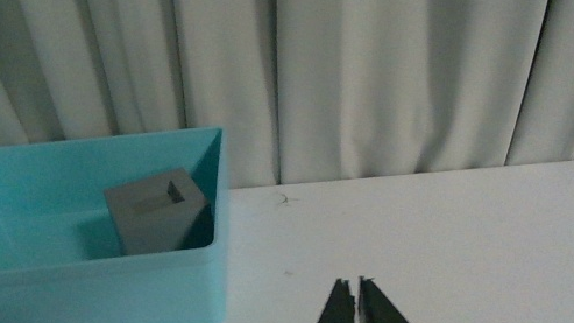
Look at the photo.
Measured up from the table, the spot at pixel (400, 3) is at 232 millimeters.
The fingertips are 272 millimeters off the table.
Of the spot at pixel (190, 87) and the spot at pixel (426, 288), the spot at pixel (426, 288) is lower.
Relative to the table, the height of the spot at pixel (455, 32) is 197 millimeters.
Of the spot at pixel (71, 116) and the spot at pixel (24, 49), the spot at pixel (24, 49) is higher.
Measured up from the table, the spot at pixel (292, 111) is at 113 millimeters.
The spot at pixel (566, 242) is 0 millimeters above the table.
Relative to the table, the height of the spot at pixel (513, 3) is 230 millimeters.
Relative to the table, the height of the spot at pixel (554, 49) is 173 millimeters.
